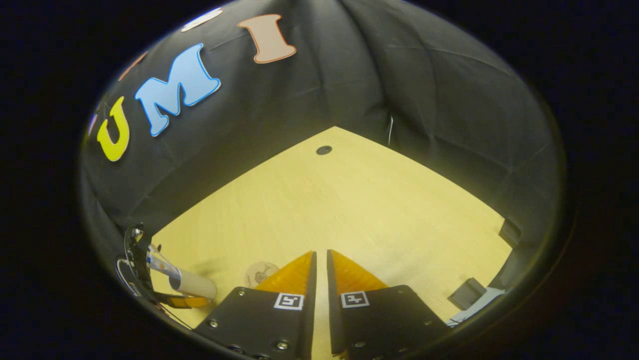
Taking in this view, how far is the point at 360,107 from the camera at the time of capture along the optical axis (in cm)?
57.9

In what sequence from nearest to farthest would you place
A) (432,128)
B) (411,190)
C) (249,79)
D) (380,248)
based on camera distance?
(380,248) → (411,190) → (249,79) → (432,128)

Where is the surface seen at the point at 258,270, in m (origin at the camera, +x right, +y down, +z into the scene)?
(-0.116, 0.173, 0.290)

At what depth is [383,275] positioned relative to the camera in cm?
21.9

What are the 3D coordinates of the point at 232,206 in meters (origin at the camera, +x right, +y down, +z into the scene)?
(-0.280, 0.039, 0.505)

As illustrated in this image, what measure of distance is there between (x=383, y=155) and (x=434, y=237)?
0.30 metres

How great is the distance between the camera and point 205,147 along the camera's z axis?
1.588 feet

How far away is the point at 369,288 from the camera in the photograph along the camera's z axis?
0.08 meters

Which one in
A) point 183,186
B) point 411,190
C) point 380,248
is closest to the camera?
point 380,248

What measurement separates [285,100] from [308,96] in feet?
0.31

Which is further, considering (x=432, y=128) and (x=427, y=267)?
(x=432, y=128)

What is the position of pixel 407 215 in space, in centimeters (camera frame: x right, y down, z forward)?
(17.5, 4.3, 27.9)

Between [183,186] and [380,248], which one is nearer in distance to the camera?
[380,248]

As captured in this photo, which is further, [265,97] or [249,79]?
[265,97]

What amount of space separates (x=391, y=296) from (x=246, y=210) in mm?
465

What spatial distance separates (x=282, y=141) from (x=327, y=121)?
0.703 ft

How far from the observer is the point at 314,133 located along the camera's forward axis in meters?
0.66

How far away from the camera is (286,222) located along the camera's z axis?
37.6 centimetres

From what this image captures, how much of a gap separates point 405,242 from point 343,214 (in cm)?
14.3

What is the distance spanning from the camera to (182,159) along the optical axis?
1.541 ft

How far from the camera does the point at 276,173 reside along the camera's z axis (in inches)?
21.57

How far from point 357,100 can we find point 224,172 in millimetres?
636

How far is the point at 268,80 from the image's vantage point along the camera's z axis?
0.41m
